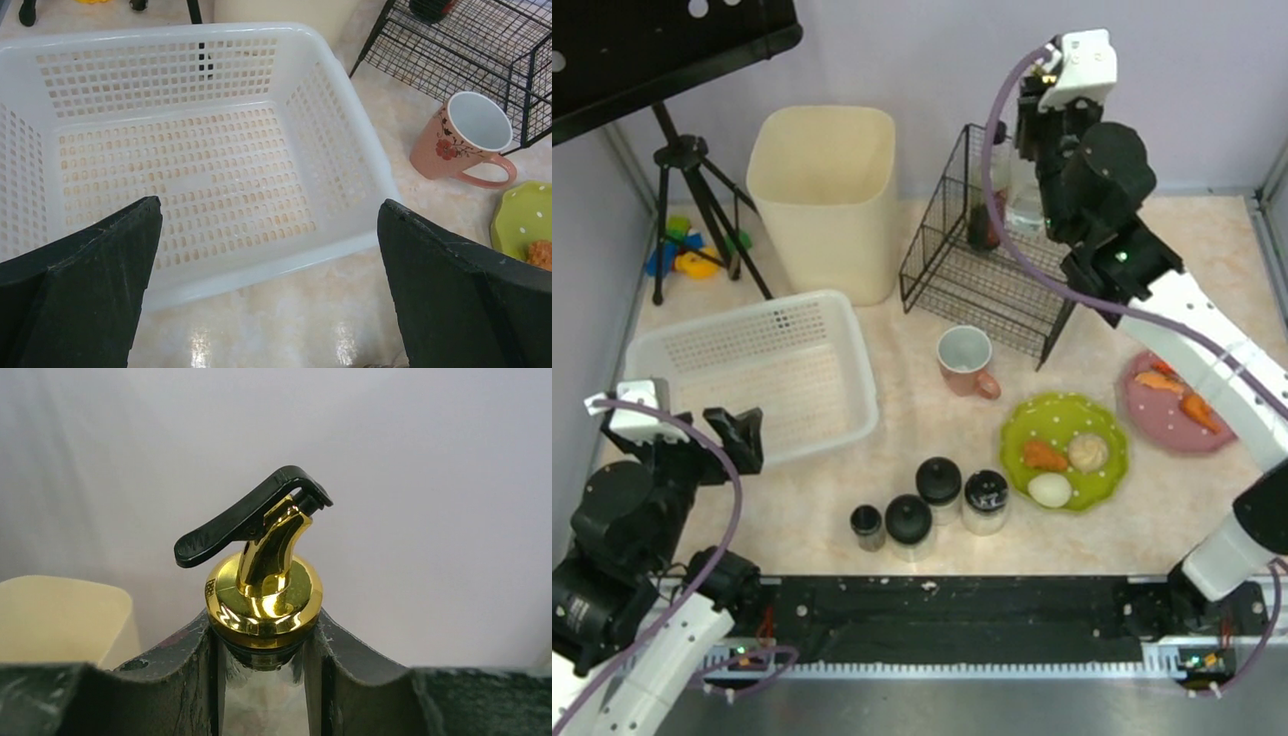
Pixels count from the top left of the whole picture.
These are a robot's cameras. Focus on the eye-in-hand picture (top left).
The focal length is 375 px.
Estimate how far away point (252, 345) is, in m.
0.355
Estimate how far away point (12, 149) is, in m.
0.331
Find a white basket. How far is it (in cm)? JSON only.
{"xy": [153, 35], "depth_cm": 37.2}
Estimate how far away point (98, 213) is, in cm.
38.0
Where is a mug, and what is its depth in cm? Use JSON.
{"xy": [459, 138], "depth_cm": 40.3}
